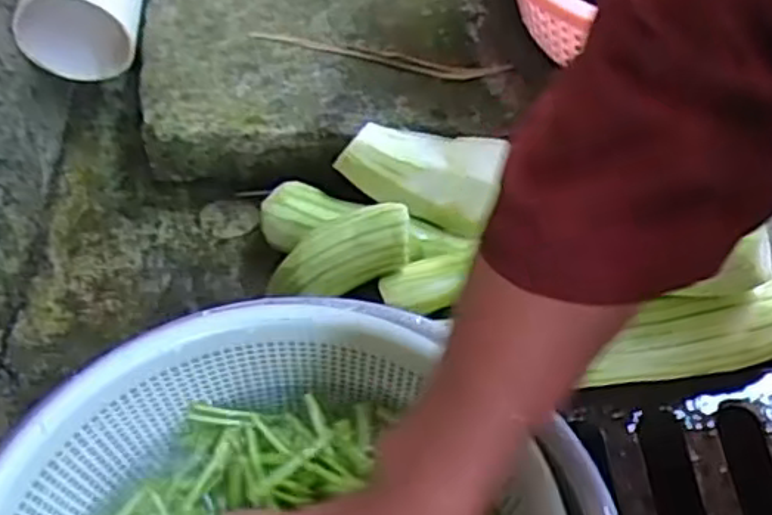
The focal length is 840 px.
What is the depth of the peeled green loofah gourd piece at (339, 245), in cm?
51.4
